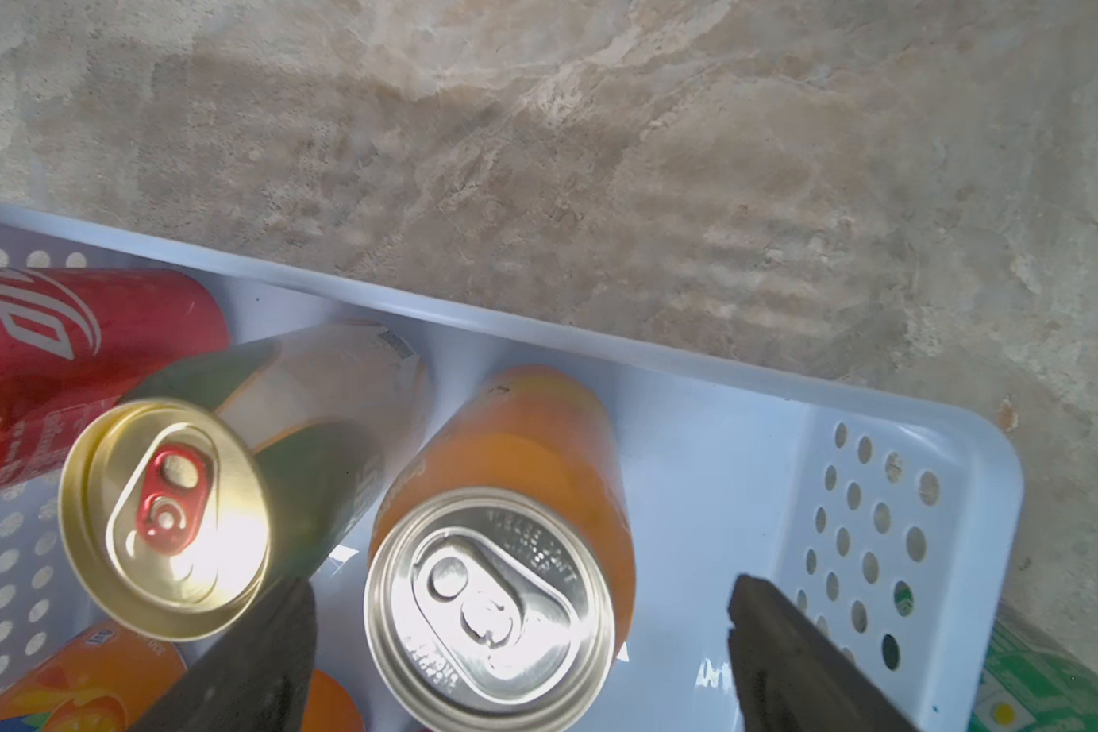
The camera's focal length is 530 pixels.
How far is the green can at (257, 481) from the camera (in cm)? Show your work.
Physical size: about 6.1 cm
Edges: (183, 360), (313, 571)
Size in pixels = sqrt((313 - 183)^2 + (571 - 360)^2) = 248 px
Distance from the camera = focal length * physical size / size in pixels = 530 * 6.1 / 248 = 13.0 cm
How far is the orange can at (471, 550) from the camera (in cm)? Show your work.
Physical size: about 5.9 cm
Edges: (370, 546), (634, 559)
Size in pixels = sqrt((634 - 370)^2 + (559 - 546)^2) = 264 px
Distance from the camera = focal length * physical size / size in pixels = 530 * 5.9 / 264 = 11.8 cm
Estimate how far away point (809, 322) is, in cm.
21.2
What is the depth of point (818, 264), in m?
0.210
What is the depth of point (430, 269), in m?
0.234
